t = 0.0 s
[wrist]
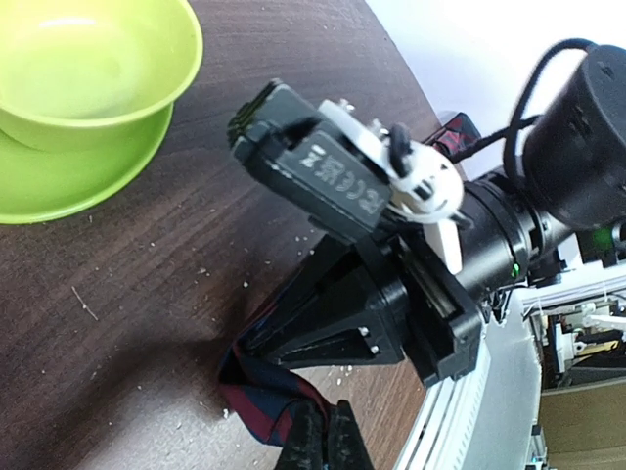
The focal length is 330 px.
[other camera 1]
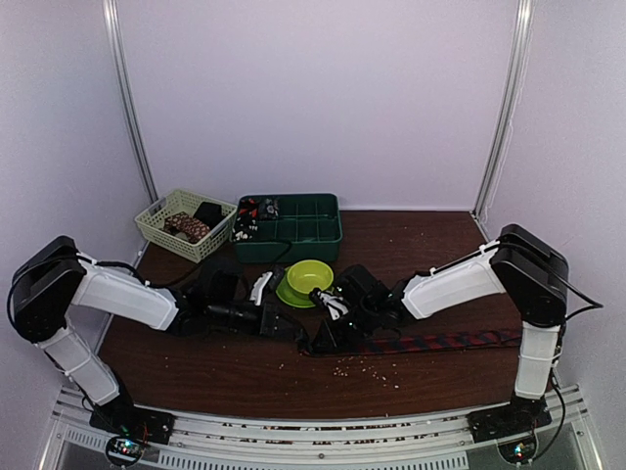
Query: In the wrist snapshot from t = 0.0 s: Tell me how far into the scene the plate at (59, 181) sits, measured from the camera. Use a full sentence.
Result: The plate at (59, 181) has a depth from the camera of 112 mm.
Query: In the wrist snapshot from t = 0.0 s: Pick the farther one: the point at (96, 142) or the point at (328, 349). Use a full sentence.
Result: Of the pair the point at (96, 142) and the point at (328, 349), the one farther out is the point at (328, 349).
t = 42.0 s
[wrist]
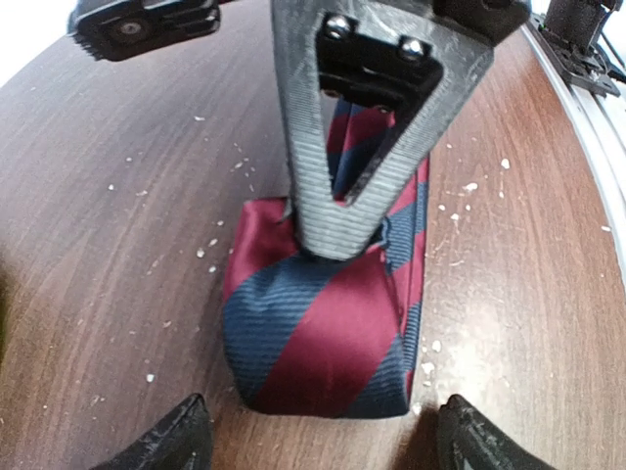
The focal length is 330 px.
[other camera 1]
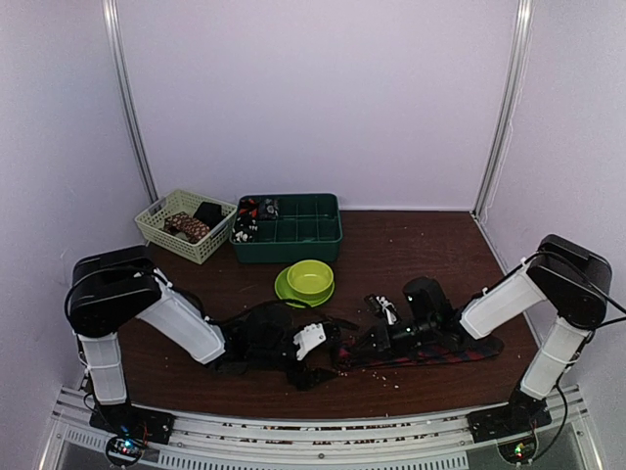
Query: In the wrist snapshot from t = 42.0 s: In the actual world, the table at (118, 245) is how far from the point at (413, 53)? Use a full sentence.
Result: Measured point to point, the table at (118, 245) and the point at (413, 53) are 143 mm apart.
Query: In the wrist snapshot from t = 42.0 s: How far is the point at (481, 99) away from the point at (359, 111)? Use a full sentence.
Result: The segment joining the point at (481, 99) and the point at (359, 111) has a length of 131 mm.
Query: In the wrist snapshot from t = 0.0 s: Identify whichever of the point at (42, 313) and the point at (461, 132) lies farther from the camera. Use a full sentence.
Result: Comparing the point at (461, 132) and the point at (42, 313), the more distant object is the point at (461, 132).
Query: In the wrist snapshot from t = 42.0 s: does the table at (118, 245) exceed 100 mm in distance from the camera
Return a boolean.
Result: True
